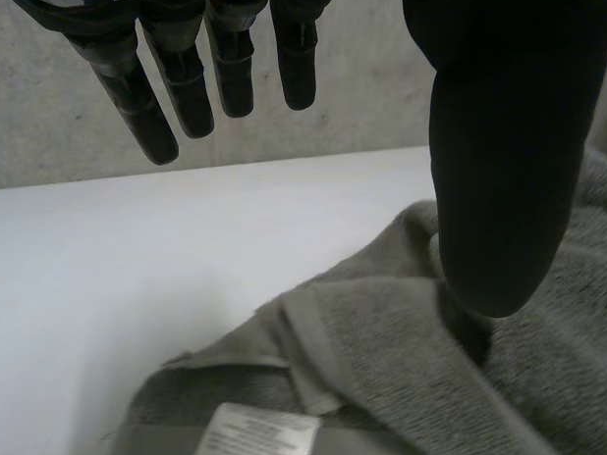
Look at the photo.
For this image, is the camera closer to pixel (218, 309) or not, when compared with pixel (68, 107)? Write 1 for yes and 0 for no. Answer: 1
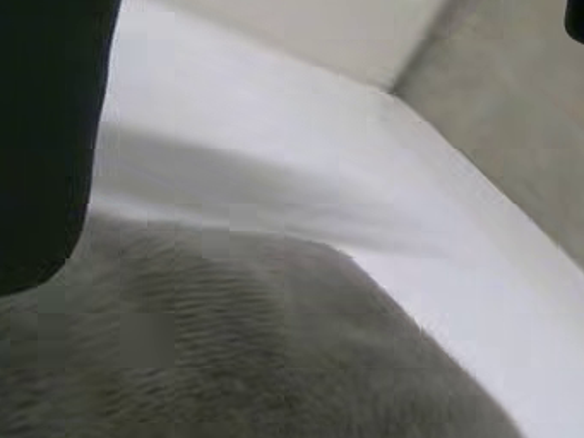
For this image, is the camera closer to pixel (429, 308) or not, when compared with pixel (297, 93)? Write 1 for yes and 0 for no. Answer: 1
